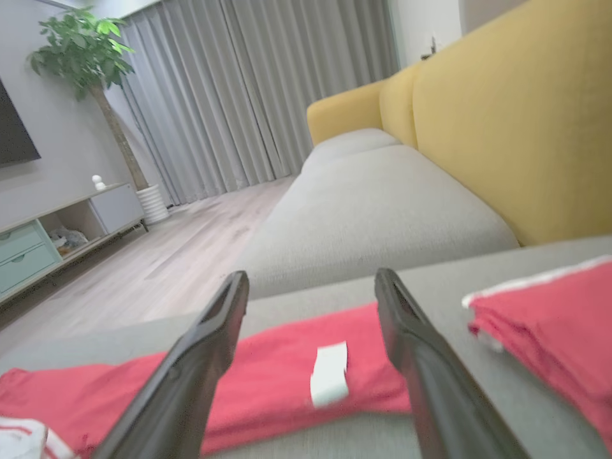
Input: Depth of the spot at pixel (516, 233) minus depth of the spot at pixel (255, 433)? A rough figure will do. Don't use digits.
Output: Fifteen inches.
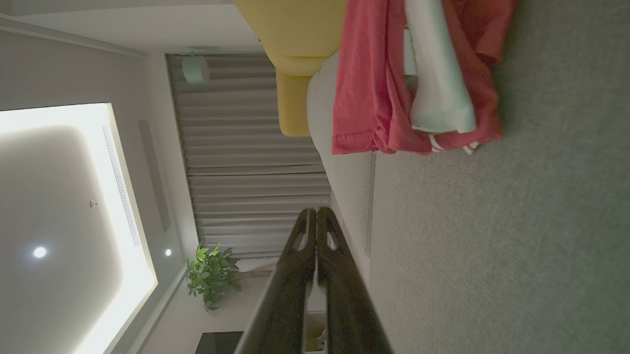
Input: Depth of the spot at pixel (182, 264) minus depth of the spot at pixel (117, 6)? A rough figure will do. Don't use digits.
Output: Ninety-eight inches.
